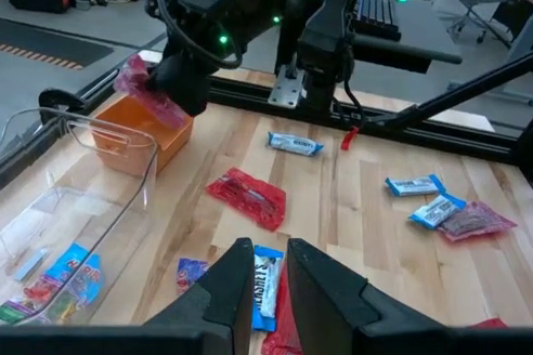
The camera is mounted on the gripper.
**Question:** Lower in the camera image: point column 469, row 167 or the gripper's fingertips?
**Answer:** the gripper's fingertips

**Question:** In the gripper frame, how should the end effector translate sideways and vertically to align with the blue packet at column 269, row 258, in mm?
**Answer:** 21 mm right, 142 mm down

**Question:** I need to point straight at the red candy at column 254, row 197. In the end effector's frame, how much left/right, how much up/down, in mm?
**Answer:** 8 mm right, 111 mm down

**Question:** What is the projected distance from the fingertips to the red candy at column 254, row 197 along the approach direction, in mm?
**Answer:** 340 mm

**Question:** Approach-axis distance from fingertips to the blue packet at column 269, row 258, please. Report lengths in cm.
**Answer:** 23.6 cm

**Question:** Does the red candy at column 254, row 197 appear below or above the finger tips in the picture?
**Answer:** above

